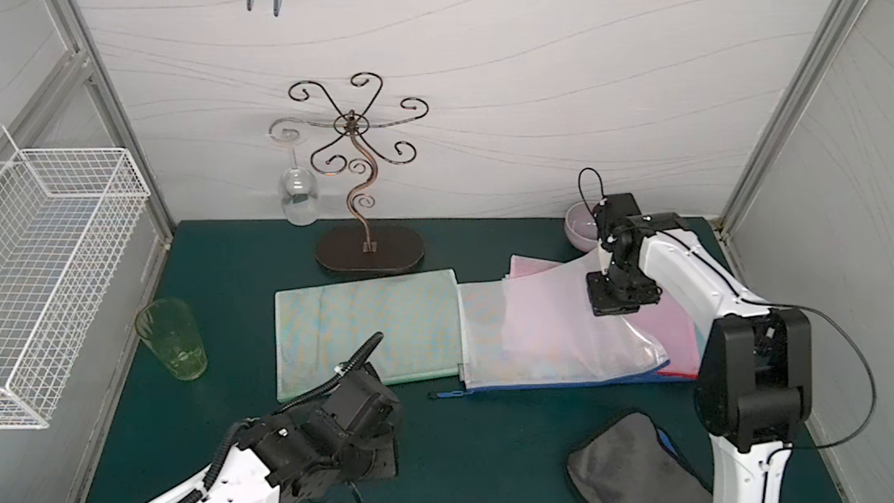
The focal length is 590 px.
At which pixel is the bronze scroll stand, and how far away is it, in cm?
(363, 248), 117.7 cm
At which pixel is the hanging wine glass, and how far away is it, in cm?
(299, 187), 98.0 cm
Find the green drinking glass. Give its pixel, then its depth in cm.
(168, 327), 96.3 cm
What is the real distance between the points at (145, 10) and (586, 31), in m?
0.697
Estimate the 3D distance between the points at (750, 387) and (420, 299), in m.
0.635
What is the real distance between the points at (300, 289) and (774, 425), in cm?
80.4
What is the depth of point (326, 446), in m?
0.605
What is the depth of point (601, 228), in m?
0.867
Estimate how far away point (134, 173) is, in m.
0.798
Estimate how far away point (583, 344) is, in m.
1.027
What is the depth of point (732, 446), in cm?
60.1
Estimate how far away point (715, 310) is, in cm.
61.4
